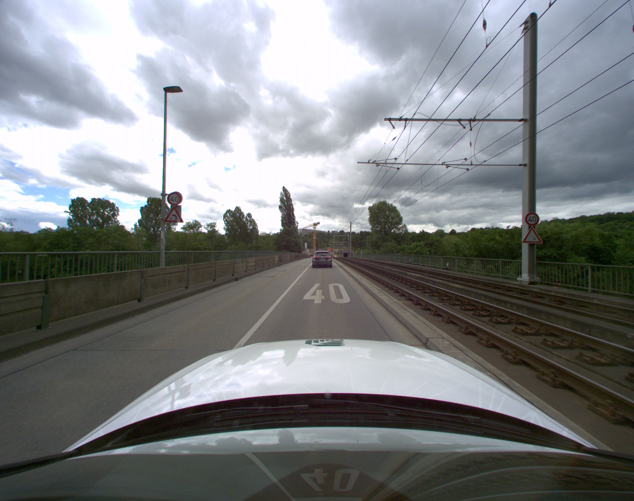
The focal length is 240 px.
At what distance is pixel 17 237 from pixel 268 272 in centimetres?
11054

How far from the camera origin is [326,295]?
25.6ft

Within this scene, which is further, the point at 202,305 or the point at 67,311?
the point at 202,305

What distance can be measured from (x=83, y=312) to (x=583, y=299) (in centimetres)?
1263

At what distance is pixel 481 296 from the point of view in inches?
292

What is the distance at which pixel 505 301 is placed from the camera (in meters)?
6.46

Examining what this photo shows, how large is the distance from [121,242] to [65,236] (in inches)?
614

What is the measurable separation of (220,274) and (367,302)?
7299 millimetres

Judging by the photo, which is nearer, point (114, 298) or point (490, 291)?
point (114, 298)

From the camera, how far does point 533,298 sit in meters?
6.75

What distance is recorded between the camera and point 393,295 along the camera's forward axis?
8074mm

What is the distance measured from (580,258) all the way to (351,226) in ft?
220

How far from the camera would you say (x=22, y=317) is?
374cm

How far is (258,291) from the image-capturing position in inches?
340

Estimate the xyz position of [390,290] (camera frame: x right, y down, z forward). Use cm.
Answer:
(263, 156, 896)

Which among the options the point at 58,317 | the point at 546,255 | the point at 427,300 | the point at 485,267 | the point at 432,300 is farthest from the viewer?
the point at 546,255

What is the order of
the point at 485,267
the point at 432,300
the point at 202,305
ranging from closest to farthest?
the point at 202,305
the point at 432,300
the point at 485,267

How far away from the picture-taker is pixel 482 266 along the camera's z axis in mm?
14017

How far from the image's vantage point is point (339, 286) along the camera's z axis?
970 centimetres

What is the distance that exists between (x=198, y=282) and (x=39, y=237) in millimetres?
106581

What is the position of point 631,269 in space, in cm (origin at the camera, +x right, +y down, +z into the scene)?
(948, 63, 724)

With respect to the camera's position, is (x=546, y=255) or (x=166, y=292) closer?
(x=166, y=292)

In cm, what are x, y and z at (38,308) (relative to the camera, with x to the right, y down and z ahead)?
(-471, 97, 395)
